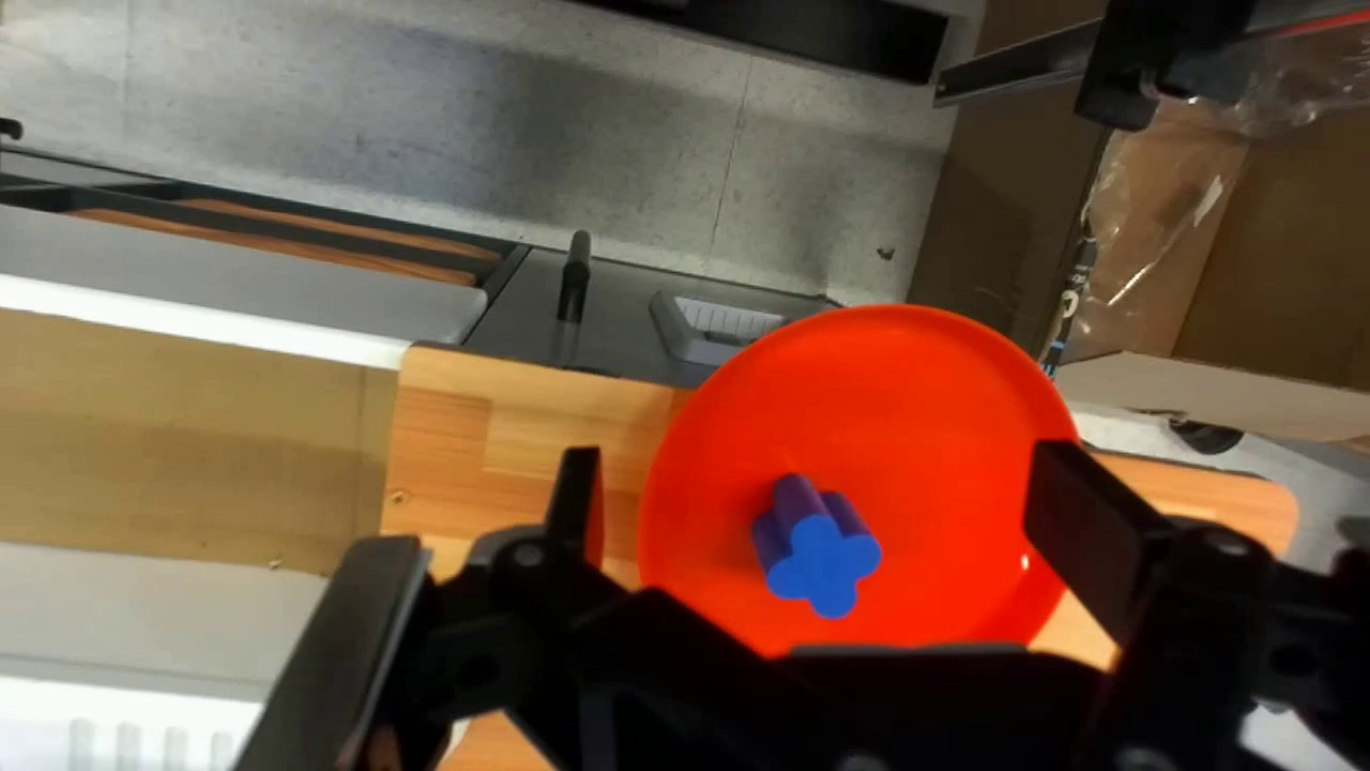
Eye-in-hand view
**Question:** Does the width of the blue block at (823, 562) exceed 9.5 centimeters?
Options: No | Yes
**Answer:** No

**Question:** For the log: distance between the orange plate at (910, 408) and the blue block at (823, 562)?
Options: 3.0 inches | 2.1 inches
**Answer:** 3.0 inches

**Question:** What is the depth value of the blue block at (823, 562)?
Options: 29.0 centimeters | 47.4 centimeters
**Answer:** 29.0 centimeters

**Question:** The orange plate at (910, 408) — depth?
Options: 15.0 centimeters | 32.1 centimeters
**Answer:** 32.1 centimeters

